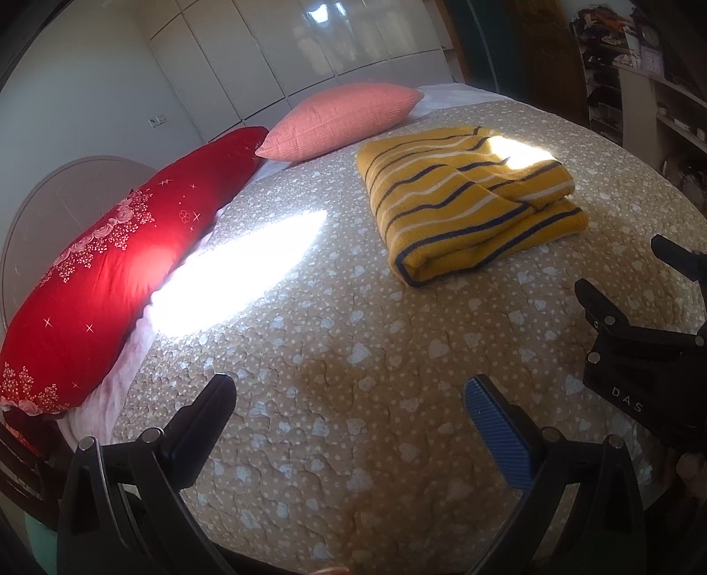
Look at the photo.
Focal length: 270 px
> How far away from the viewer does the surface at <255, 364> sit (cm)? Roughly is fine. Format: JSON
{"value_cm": 24}
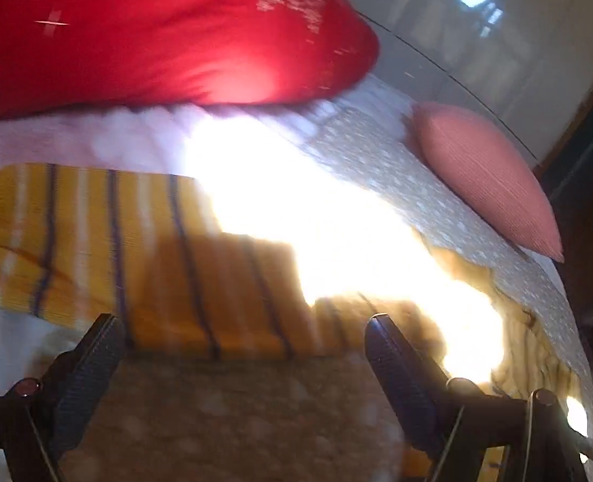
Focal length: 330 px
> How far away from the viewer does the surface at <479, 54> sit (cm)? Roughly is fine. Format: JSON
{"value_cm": 161}
